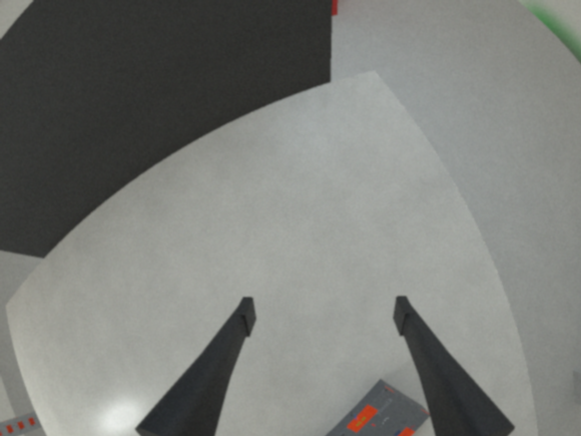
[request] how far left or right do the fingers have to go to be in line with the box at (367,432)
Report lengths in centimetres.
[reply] right by 3.9 centimetres
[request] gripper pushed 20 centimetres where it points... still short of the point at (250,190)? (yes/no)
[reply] no
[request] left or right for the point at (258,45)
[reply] left
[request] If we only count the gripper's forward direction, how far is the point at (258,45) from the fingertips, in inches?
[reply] 9.2 inches
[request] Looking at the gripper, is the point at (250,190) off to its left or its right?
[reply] left
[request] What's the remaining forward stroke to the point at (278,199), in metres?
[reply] 0.100 metres
